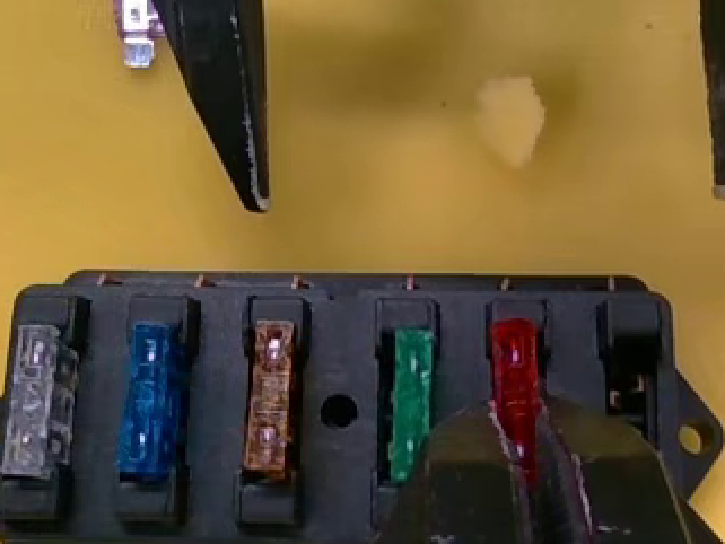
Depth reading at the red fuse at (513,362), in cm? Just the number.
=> 10.8
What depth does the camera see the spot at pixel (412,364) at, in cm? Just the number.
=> 12.1
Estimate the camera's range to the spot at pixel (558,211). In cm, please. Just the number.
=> 15.9
